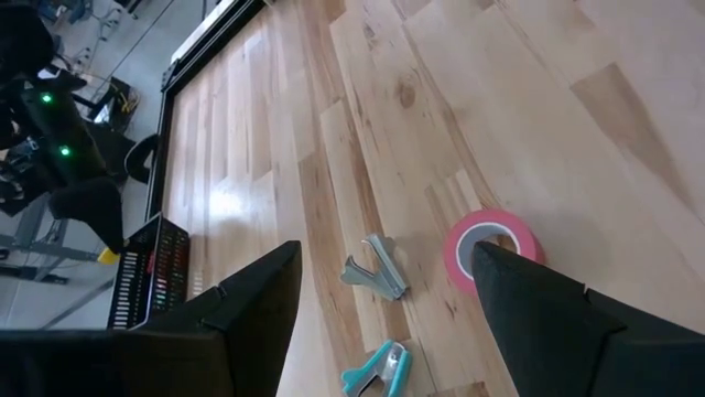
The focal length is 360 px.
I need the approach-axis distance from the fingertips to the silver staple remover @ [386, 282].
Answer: roughly 15 centimetres
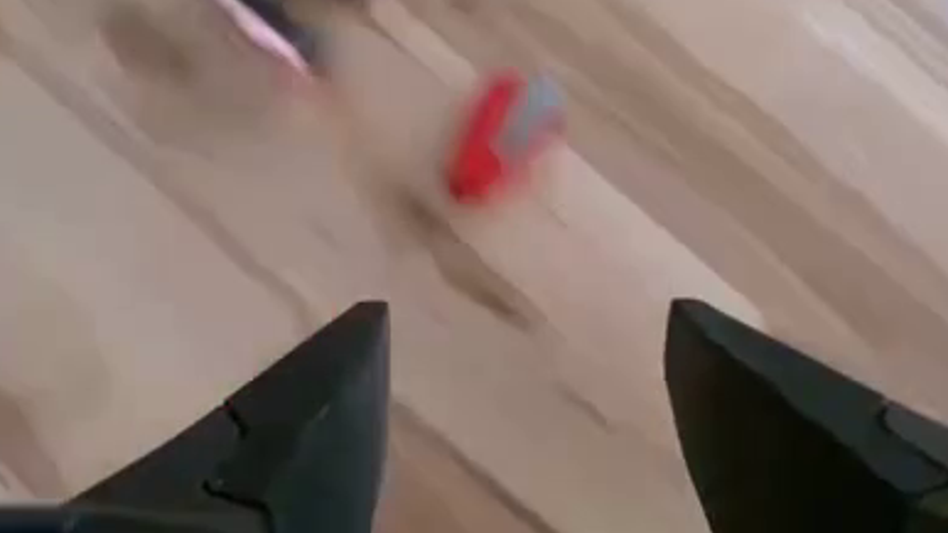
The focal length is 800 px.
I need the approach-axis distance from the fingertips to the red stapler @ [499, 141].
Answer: roughly 13 centimetres
